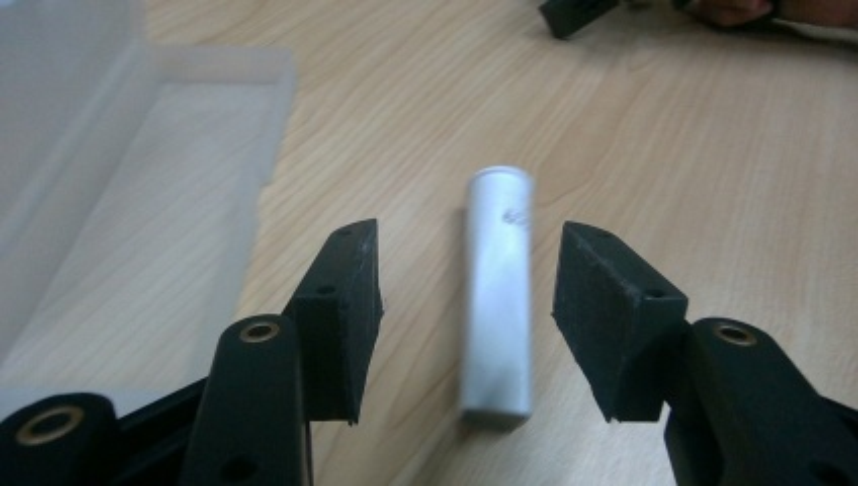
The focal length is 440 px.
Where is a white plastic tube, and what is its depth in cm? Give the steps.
Pixel: (496, 363)
Endpoints: (468, 297), (529, 297)
Size in the image = 529 − 468 = 61 px
Physical size ≈ 2.0 cm
Depth = focal length × physical size / size in the image = 440 × 2.0 / 61 = 14.4 cm
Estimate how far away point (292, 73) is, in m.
0.23
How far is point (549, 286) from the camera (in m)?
0.17
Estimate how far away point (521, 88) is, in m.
0.24
